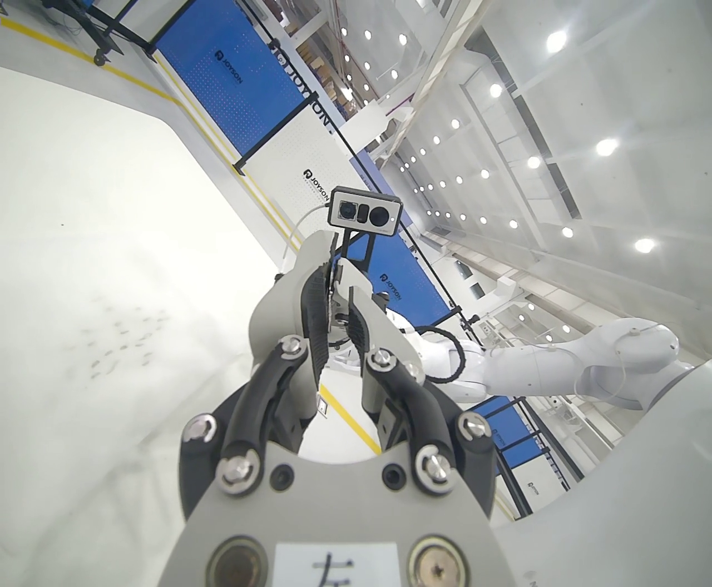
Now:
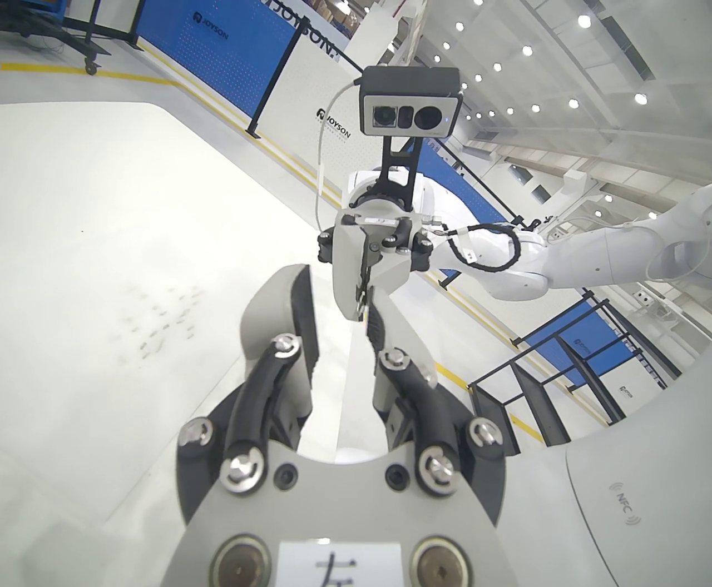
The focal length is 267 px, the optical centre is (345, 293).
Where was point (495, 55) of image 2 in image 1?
[459, 170]
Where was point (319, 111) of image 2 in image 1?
[306, 171]
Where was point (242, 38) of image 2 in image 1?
[254, 88]
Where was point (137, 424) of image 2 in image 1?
[69, 452]
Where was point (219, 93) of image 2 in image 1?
[217, 124]
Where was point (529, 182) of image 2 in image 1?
[469, 278]
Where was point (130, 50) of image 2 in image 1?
[144, 58]
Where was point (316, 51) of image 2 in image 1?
[316, 122]
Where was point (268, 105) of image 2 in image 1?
[261, 151]
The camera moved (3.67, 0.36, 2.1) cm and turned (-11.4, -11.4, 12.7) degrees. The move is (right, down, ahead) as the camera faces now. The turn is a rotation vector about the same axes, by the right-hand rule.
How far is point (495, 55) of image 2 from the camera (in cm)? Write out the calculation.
In image 1: (459, 170)
Lens distortion: too large to triangulate
Estimated depth: about 479.1 cm
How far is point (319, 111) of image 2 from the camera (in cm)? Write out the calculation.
In image 1: (306, 171)
Lens distortion: small
Without the rotation = (306, 171) rotated by (11.4, 11.4, -12.7) degrees = (323, 110)
Disparity in x = 323 - 319 = 4 px, too small to triangulate
Estimated depth: about 265.6 cm
